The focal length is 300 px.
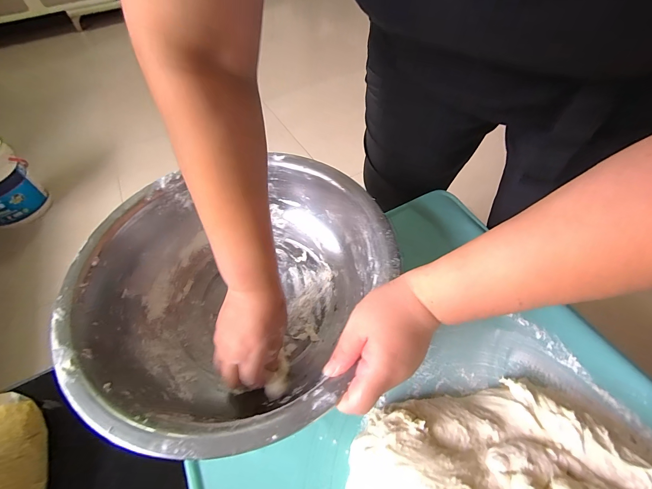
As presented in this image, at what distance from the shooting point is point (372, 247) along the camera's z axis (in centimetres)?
33.9

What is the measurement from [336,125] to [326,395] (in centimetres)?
47.7

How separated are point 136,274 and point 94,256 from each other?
0.06 metres

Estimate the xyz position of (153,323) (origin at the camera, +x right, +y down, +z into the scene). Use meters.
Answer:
(-0.216, 0.098, 0.370)

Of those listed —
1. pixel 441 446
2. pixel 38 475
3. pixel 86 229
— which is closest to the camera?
pixel 441 446

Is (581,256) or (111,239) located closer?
(581,256)

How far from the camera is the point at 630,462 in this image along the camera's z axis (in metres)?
0.25

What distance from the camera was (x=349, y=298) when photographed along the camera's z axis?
381 mm

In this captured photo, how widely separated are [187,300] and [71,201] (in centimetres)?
133.5

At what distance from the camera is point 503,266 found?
201 millimetres

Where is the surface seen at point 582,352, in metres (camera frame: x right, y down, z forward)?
(0.296, 0.125, 0.341)

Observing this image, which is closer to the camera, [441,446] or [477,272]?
[477,272]

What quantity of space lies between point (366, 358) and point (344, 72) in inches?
20.02

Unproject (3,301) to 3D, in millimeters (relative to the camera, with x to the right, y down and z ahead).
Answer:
(-1131, 199, 1036)

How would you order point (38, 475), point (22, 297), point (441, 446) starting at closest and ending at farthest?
point (441, 446) → point (38, 475) → point (22, 297)

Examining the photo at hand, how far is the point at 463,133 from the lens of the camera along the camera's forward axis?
16.92 inches

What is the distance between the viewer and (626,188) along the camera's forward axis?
0.545 ft

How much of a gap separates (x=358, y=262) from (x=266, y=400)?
19.1cm

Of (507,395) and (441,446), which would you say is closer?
(441,446)

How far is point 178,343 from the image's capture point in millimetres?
366

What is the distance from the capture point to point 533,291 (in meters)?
0.20

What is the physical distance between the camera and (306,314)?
0.39 metres

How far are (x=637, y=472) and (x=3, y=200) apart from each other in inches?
68.57
